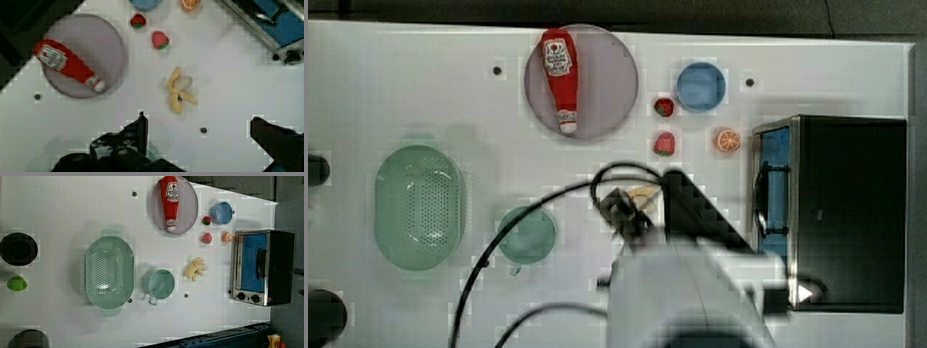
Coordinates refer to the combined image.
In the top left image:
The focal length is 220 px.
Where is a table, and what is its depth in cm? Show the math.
Pixel: (221, 82)
Edge pixels: (151, 11), (151, 151)
Size in the image = 151 − 11 = 140 px
Real size ≈ 39.0 cm
Depth = focal length × real size / size in the image = 220 × 39.0 / 140 = 61.3 cm
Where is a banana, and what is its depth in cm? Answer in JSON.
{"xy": [179, 90], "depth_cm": 58.2}
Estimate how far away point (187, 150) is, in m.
0.622
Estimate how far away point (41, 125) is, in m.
0.607
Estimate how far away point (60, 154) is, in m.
0.611
